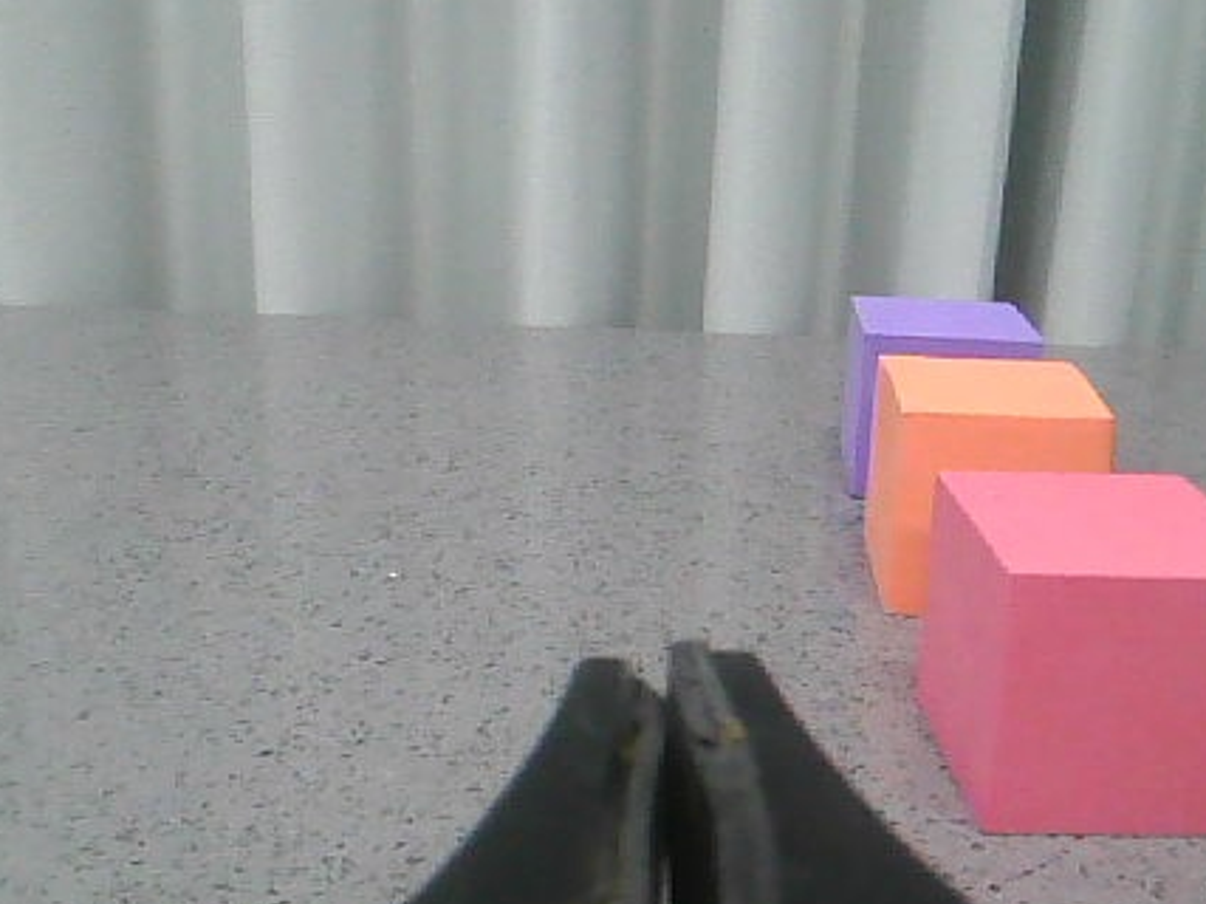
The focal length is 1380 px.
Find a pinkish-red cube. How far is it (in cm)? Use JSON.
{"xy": [1105, 634], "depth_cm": 28.2}
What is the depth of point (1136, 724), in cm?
28.9
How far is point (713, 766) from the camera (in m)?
0.098
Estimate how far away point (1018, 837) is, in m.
0.295
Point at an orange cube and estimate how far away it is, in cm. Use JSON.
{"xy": [950, 411], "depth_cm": 37.9}
